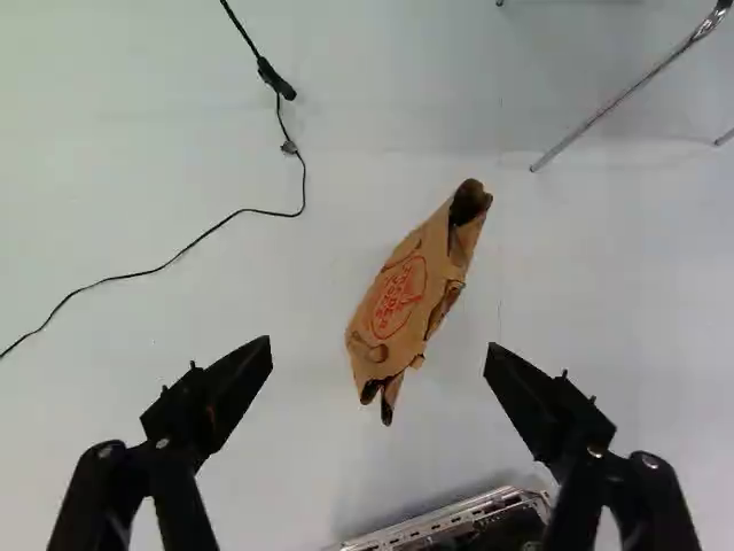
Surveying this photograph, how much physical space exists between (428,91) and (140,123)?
83.8 cm

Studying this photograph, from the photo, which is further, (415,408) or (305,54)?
(305,54)

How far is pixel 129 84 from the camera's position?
0.80 metres

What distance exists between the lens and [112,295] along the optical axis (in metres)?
0.76

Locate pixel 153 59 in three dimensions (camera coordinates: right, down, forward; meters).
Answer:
(-0.669, -0.679, 0.800)

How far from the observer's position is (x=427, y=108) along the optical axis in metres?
0.75

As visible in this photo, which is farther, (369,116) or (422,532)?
(369,116)

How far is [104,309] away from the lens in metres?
0.76

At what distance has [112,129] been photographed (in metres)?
0.79

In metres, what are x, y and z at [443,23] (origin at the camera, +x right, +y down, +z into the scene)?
(0.192, -0.744, 0.766)

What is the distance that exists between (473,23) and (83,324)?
1395mm

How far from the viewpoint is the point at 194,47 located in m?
0.80

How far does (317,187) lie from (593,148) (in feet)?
2.49

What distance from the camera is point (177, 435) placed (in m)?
0.10

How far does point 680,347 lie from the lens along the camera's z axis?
2.237ft

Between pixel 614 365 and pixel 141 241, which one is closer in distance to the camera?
pixel 614 365

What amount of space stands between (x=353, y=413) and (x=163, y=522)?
0.68 metres
